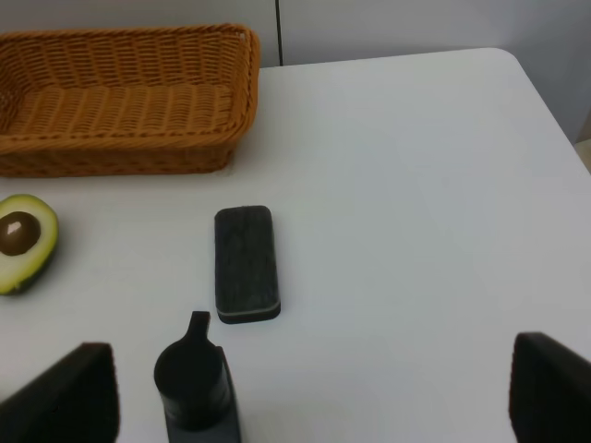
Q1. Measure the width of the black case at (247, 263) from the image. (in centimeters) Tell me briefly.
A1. Probably around 4.8 cm.

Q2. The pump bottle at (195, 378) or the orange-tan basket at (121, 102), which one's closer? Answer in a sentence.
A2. It's the pump bottle.

